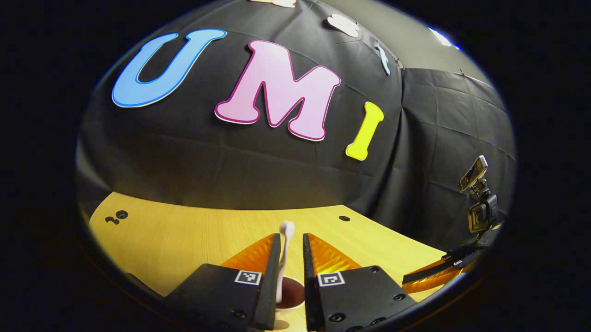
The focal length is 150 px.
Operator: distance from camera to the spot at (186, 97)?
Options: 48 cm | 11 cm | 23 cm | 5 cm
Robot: 23 cm
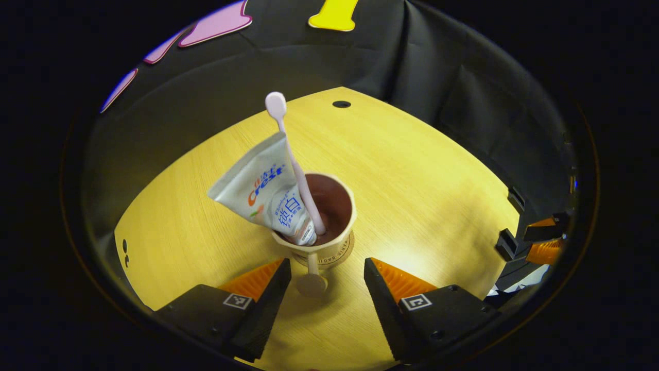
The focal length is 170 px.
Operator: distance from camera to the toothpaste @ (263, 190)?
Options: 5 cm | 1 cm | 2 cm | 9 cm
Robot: 9 cm
